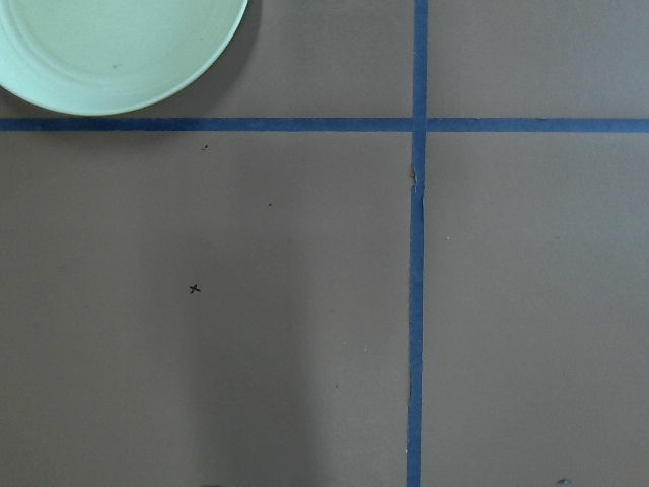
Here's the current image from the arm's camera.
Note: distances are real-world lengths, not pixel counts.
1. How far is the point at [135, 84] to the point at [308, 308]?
Close to 208 millimeters.
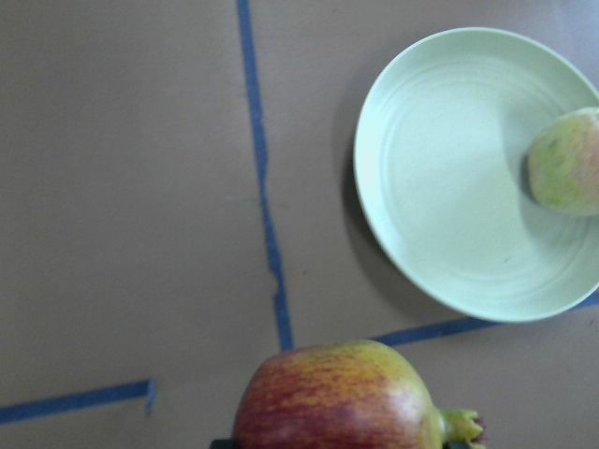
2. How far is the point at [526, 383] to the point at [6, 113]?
Close to 427 millimeters.
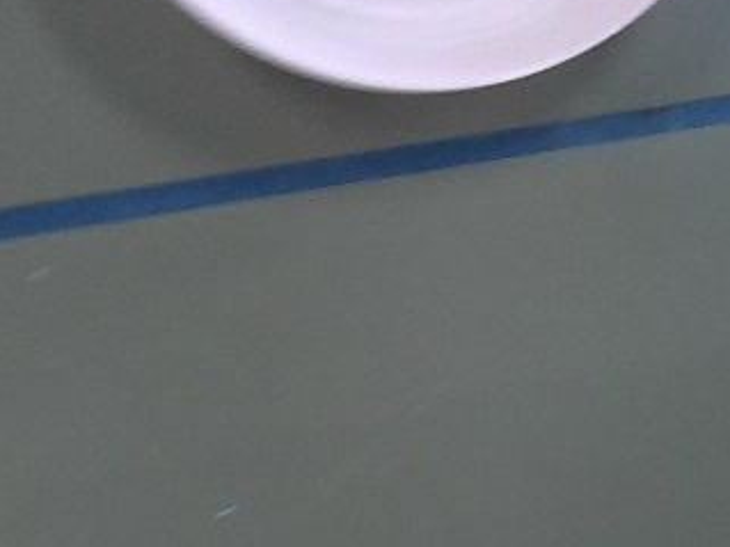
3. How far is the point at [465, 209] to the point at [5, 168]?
Close to 149 millimeters.
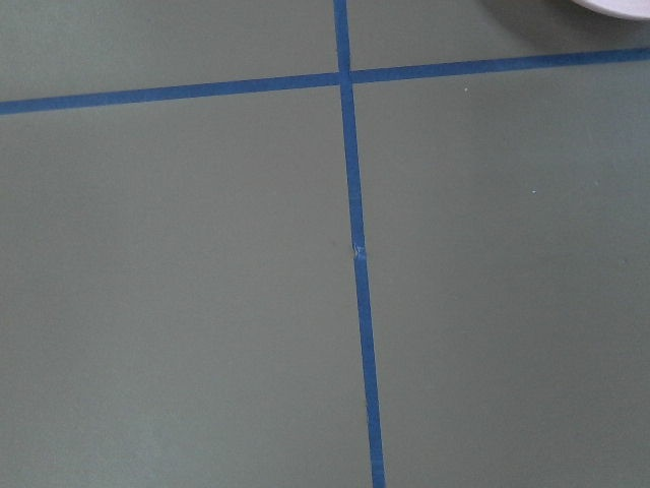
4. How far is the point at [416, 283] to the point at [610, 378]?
Close to 172 millimeters.
